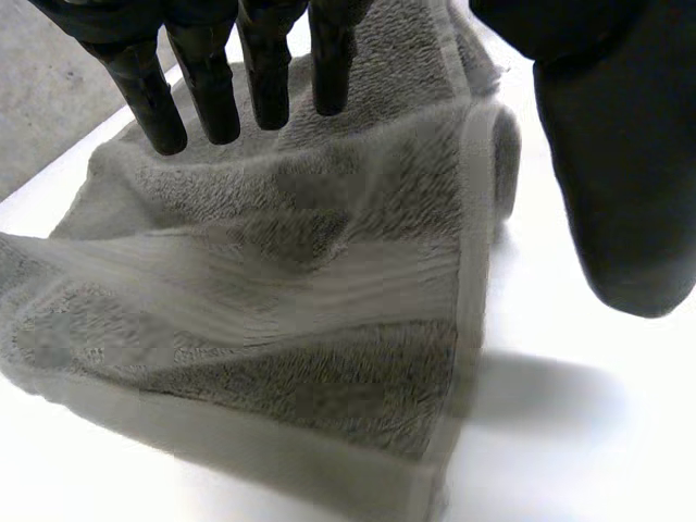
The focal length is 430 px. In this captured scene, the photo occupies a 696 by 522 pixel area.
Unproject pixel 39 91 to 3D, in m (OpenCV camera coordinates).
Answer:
(-0.454, -0.254, 0.620)

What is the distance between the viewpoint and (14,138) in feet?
1.964

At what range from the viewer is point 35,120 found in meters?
0.617

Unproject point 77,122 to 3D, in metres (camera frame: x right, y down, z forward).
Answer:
(-0.426, -0.224, 0.664)

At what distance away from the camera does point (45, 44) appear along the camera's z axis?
622mm

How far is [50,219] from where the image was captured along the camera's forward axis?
1.447ft

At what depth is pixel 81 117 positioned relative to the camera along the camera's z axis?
66.8 centimetres

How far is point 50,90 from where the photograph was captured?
0.632 metres

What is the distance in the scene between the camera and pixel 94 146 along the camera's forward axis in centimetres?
61.0

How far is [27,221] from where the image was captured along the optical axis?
1.540ft

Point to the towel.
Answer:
[325,306]
